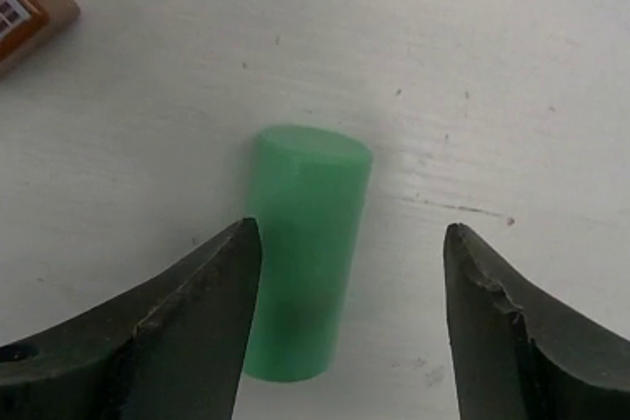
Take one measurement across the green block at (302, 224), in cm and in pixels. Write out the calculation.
Physical size ≈ 6.7 cm
Opposite edges: (283, 382), (315, 128)
Size in the image = √((315 − 283)² + (382 − 128)²) = 256 px
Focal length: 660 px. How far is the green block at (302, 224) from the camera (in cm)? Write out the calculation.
Distance from the camera = focal length × physical size / size in the image = 660 × 6.7 / 256 = 17.3 cm
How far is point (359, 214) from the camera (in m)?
0.172
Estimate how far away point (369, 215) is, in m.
0.185
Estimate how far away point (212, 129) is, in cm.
16.9
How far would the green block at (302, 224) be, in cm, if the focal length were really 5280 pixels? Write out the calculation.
Distance from the camera = focal length × physical size / size in the image = 5280 × 6.7 / 256 = 138.2 cm
